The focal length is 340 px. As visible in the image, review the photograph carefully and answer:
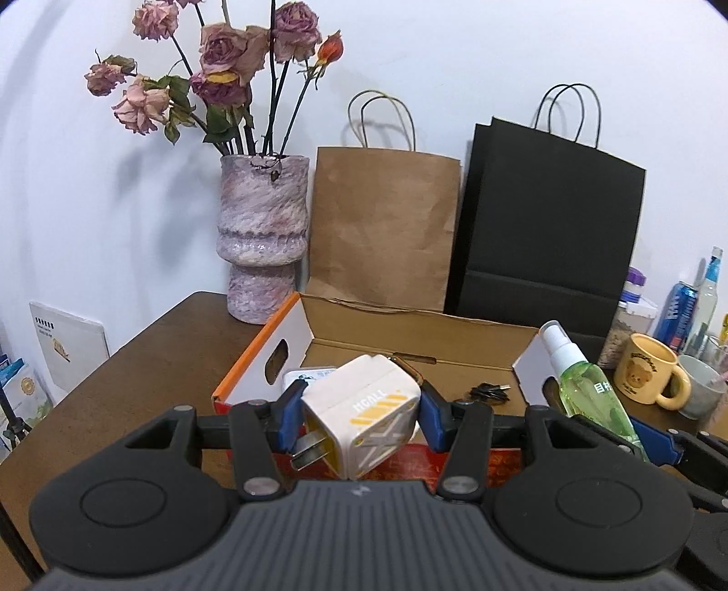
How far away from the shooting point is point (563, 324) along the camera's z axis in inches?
16.63

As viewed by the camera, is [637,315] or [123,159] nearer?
[637,315]

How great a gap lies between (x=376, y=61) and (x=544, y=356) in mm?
479

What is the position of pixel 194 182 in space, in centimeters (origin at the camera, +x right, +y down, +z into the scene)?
(-29.7, -21.4, 52.4)

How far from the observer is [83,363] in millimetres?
728

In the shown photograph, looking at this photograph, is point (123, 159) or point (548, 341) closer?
point (548, 341)

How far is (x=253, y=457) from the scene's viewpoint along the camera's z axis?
70mm

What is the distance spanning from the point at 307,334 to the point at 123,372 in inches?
9.55

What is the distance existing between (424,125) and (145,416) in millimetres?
520

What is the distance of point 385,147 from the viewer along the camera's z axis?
47.3 centimetres

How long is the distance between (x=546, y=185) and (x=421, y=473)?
0.36 meters

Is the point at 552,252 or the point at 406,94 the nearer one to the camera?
the point at 552,252

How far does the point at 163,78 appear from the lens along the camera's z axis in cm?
32.9

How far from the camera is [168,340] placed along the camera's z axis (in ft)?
1.34

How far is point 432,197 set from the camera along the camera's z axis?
1.428 ft

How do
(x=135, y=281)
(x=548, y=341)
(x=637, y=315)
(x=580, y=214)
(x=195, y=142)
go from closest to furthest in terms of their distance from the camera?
(x=548, y=341) → (x=580, y=214) → (x=637, y=315) → (x=195, y=142) → (x=135, y=281)

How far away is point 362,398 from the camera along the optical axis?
0.415 ft

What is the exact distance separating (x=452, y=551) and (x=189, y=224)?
25.02 inches

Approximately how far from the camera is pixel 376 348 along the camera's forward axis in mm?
446

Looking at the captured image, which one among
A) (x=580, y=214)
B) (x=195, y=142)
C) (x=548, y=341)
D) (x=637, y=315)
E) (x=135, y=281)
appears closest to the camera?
(x=548, y=341)

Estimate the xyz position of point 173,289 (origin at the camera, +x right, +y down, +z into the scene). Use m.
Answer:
(-0.380, -0.029, 0.608)

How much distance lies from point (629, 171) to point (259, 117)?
56.1 cm

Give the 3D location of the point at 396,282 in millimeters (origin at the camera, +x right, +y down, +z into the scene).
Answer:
(48, -29, 469)
